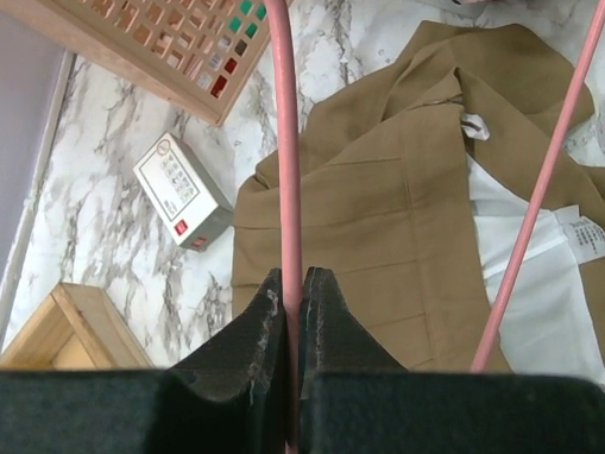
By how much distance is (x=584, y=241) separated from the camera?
328 mm

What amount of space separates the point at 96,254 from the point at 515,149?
45.3cm

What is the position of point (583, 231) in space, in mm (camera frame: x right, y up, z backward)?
(183, -3, -326)

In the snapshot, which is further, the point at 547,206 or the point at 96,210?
the point at 96,210

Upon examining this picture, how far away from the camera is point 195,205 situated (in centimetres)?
48.4

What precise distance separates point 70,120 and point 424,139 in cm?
50.3

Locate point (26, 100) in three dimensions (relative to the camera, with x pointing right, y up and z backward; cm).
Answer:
(-34.9, 16.1, -66.3)

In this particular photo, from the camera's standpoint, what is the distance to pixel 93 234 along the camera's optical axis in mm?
590

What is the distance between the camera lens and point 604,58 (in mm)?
374

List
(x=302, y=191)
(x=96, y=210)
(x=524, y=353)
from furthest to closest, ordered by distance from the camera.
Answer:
(x=96, y=210) → (x=302, y=191) → (x=524, y=353)

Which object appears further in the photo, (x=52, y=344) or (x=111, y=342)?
(x=52, y=344)

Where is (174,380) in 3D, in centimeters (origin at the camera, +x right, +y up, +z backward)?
(-0.9, -1.0, -3.5)

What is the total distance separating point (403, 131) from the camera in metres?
0.333

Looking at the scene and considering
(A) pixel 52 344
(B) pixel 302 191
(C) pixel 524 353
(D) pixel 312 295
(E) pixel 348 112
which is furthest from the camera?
(A) pixel 52 344

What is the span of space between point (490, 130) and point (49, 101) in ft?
1.923

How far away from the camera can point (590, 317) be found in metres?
0.325

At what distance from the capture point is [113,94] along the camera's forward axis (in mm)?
631

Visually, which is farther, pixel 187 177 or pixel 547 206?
pixel 187 177

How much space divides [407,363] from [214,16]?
1.146 feet

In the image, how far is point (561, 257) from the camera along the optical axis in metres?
0.338

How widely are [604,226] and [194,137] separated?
1.308 feet

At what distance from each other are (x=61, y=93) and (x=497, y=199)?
1.912 ft

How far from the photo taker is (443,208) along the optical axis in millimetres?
348
